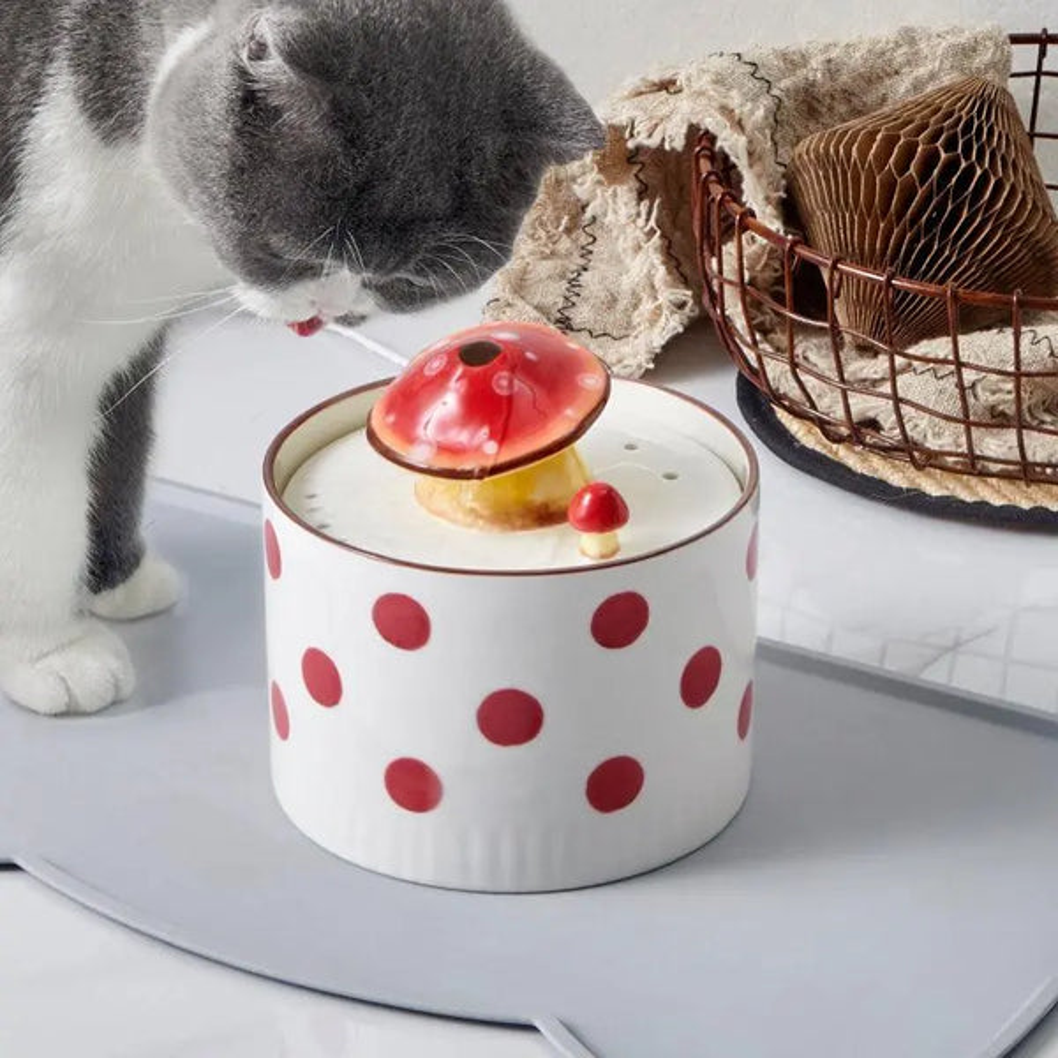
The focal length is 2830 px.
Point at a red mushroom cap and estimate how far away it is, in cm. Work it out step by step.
Position in the image: (489, 401)
Endpoints: (367, 434), (605, 371)
Apparent span = sqrt((605 - 367)**2 + (434 - 371)**2) = 246 px
Physical span ~ 8.2 cm
Depth = focal length * physical span / apparent span = 2830 * 8.2 / 246 = 94.3 cm
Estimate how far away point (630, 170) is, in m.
1.367
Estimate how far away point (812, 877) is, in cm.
96.6
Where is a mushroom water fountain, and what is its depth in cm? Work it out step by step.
Position in the image: (508, 619)
Endpoints: (508, 323), (514, 889)
Apparent span = sqrt((514 - 508)**2 + (889 - 323)**2) = 566 px
Physical span ~ 18.9 cm
Depth = focal length * physical span / apparent span = 2830 * 18.9 / 566 = 94.5 cm
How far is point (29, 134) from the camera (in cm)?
99.0
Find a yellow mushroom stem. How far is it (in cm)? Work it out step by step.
Position in the image: (508, 496)
Endpoints: (424, 506), (586, 484)
Apparent span = sqrt((586 - 424)**2 + (506 - 484)**2) = 163 px
Physical span ~ 5.5 cm
Depth = focal length * physical span / apparent span = 2830 * 5.5 / 163 = 95.5 cm
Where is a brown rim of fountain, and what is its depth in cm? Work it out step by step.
Position in the image: (464, 570)
Endpoints: (267, 492), (753, 499)
Apparent span = sqrt((753 - 267)**2 + (499 - 492)**2) = 486 px
Physical span ~ 16.4 cm
Depth = focal length * physical span / apparent span = 2830 * 16.4 / 486 = 95.5 cm
